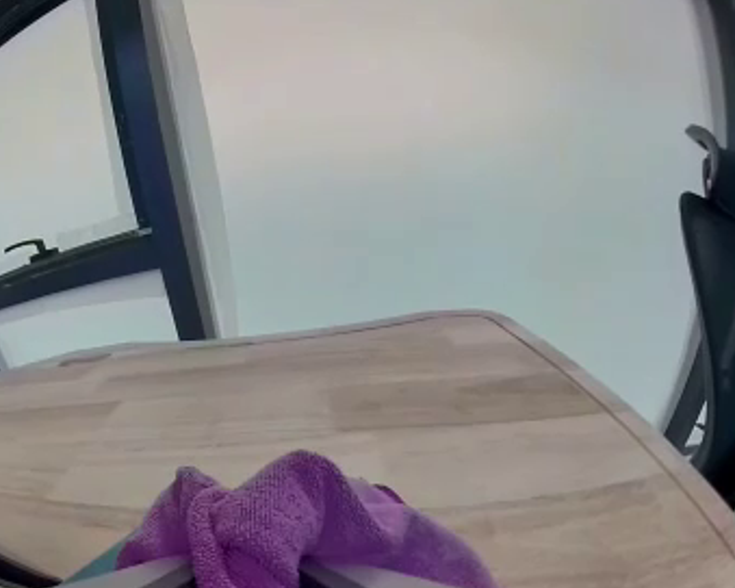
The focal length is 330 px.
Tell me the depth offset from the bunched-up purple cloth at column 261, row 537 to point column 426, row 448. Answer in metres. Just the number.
0.157
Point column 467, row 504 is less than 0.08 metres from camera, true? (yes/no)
no
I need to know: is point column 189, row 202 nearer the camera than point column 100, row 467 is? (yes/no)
no
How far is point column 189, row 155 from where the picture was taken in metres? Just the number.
0.737
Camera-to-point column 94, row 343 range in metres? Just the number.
0.733
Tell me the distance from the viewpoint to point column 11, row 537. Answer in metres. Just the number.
0.089
